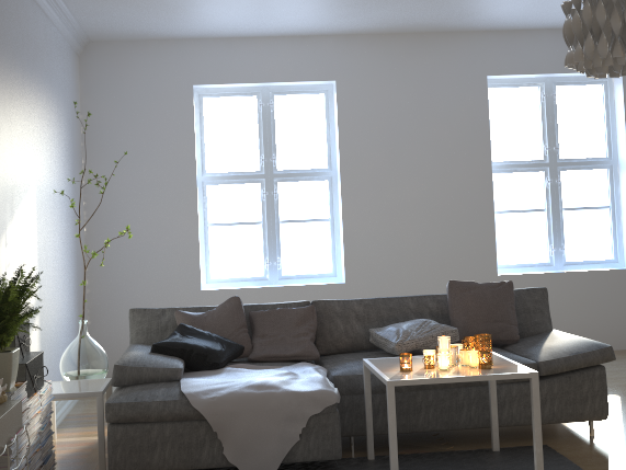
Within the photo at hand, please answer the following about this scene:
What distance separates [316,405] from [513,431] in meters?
1.45

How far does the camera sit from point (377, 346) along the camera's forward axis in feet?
18.7

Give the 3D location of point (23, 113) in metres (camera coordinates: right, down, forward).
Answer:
(-1.67, -0.70, 5.56)

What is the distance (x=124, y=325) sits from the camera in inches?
316

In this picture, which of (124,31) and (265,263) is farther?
(265,263)

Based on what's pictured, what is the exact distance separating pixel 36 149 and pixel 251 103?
2759 mm

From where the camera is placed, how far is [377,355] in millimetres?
5587

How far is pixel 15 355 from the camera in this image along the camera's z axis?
395cm

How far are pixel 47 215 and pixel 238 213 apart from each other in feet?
7.74

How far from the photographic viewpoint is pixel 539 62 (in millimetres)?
8348

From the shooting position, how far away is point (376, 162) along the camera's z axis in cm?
822

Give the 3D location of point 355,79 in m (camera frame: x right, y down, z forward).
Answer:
(0.36, -1.32, 8.19)

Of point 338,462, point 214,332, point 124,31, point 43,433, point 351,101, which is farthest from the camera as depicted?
point 351,101

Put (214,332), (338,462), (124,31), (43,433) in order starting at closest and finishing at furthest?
1. (43,433)
2. (338,462)
3. (214,332)
4. (124,31)

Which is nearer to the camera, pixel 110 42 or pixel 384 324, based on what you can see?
pixel 384 324

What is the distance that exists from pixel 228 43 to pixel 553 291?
3478 millimetres

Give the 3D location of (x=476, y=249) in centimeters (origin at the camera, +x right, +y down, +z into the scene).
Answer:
(139, 12, 831)

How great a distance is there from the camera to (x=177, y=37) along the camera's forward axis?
7959 millimetres

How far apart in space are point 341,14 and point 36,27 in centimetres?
239

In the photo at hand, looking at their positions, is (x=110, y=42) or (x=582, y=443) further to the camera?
(x=110, y=42)

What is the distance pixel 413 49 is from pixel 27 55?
3613mm

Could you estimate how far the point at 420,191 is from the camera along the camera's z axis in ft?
27.1

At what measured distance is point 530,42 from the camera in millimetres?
8341
